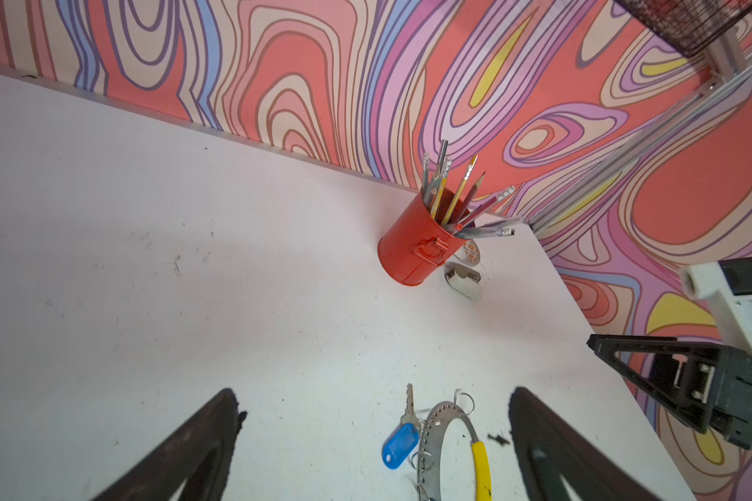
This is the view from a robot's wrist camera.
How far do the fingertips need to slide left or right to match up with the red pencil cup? 0.061 m to the right.
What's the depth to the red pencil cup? 0.367 m.
